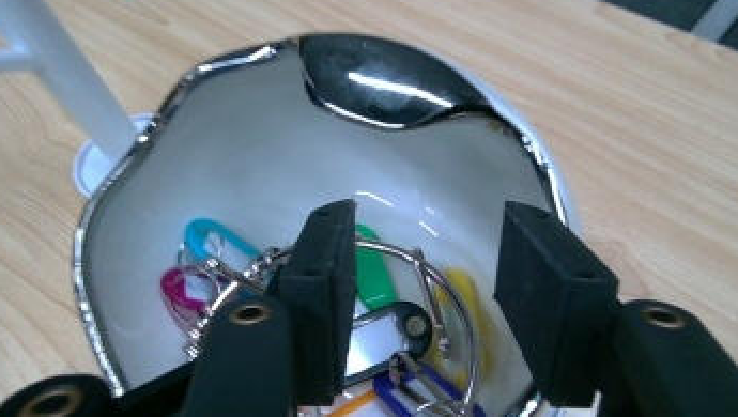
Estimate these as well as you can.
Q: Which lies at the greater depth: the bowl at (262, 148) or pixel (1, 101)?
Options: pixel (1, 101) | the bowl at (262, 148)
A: pixel (1, 101)
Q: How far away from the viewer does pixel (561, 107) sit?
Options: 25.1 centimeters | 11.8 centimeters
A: 25.1 centimeters
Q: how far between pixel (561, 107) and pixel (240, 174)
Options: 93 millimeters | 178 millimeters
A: 178 millimeters
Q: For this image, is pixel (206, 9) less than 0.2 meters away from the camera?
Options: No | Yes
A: No
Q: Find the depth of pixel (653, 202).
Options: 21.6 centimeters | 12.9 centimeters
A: 21.6 centimeters
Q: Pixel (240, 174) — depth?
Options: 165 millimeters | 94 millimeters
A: 165 millimeters
